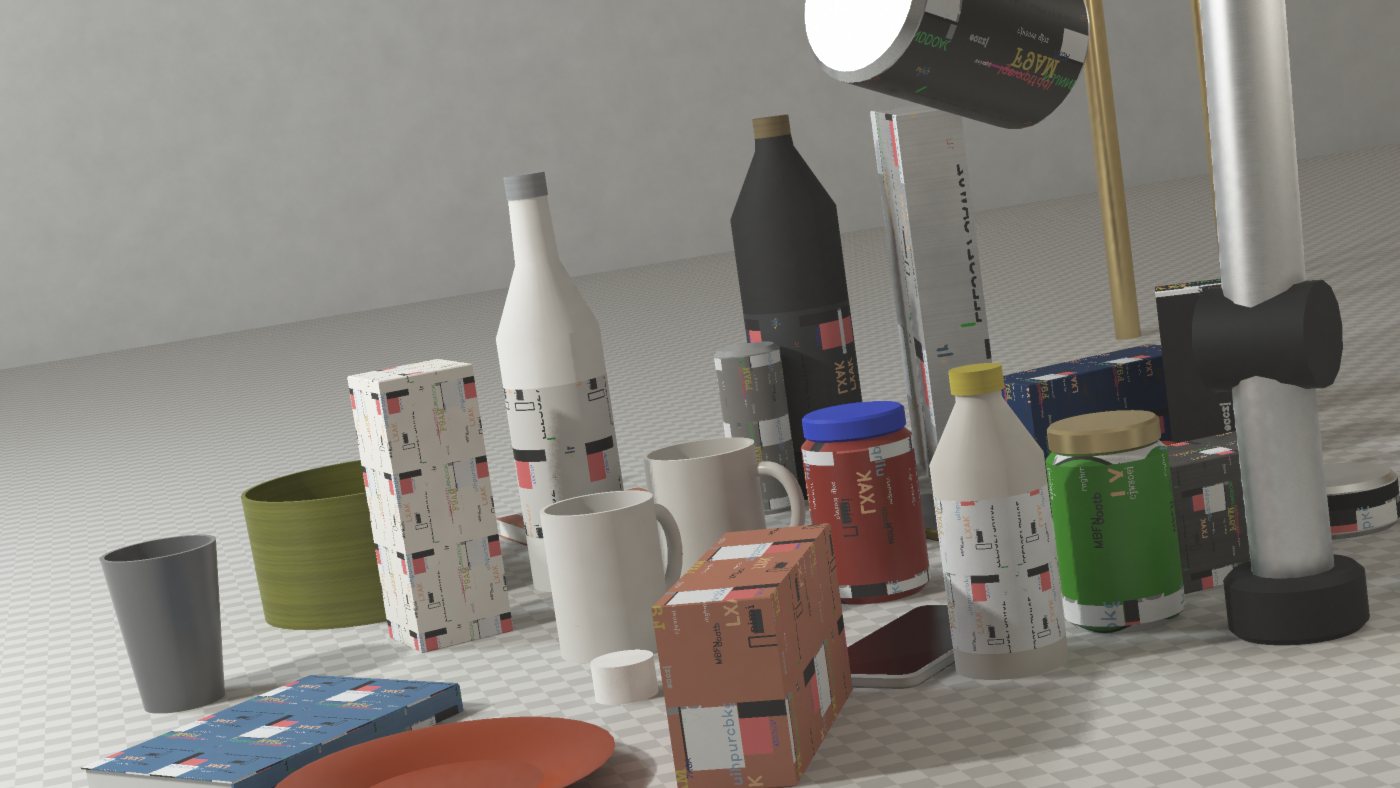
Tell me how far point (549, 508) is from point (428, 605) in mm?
124

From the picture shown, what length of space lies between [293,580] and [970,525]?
23.44 inches

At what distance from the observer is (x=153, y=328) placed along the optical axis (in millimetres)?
4317

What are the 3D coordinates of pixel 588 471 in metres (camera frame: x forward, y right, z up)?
(1.711, -0.080, -0.056)

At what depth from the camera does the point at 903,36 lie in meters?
0.984

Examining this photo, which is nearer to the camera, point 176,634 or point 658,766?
point 658,766

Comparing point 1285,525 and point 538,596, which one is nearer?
point 1285,525

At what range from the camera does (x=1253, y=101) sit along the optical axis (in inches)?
50.94

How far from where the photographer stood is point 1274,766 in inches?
43.96

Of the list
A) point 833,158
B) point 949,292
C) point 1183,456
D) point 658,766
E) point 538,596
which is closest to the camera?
point 658,766

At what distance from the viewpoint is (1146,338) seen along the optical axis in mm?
2593

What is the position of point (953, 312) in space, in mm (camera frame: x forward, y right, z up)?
(1843, 197, 63)

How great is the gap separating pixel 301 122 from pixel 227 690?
2899 mm

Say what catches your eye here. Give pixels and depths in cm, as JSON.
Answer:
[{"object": "can", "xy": [758, 410], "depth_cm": 188.6}, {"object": "box", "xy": [753, 658], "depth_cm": 118.2}]

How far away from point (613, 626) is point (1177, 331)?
0.474m

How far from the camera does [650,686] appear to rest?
1398mm

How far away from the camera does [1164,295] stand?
1677 mm

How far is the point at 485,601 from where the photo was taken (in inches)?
63.38
